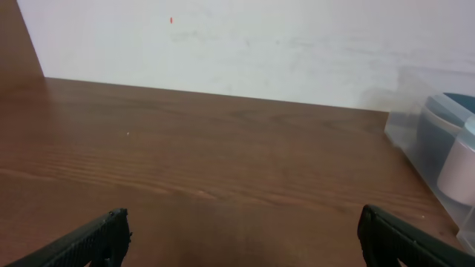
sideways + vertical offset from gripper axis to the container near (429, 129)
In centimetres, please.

30.4cm right and 8.9cm down

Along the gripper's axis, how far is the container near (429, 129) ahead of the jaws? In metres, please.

Approx. 0.275m

